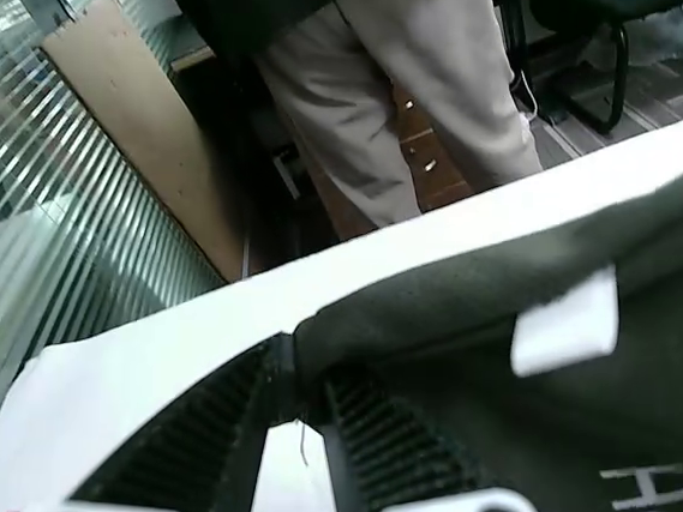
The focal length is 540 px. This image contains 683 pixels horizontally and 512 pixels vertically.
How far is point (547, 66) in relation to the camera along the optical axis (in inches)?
84.63

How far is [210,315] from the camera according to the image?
25.35 inches

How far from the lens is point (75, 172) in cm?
109.4

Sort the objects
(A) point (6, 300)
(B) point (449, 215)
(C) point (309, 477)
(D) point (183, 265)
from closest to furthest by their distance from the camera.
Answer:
1. (C) point (309, 477)
2. (B) point (449, 215)
3. (A) point (6, 300)
4. (D) point (183, 265)

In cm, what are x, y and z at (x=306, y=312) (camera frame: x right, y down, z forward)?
(-3.8, 6.1, 58.7)

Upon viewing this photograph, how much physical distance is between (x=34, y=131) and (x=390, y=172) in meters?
0.717

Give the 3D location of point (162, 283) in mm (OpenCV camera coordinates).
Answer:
(-420, 65, 1264)

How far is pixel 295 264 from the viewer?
0.658 m

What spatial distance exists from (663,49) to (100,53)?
185.7 centimetres

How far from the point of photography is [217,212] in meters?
1.660

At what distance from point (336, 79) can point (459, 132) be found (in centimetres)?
26.2

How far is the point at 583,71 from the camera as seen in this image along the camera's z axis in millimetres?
2092

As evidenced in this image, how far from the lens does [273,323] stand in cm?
59.3

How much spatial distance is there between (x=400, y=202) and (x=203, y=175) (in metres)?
0.697

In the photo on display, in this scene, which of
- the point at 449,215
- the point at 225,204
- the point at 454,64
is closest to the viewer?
the point at 449,215

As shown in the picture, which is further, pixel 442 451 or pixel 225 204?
pixel 225 204

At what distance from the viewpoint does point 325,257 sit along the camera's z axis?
649 millimetres

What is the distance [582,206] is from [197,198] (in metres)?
1.203

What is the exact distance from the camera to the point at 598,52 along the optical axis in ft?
6.478

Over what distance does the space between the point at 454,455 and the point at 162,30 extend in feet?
7.239

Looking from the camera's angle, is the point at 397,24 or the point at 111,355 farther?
the point at 397,24

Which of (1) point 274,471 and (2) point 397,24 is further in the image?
(2) point 397,24

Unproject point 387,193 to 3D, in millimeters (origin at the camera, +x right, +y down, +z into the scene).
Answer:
(105, -144, 1252)
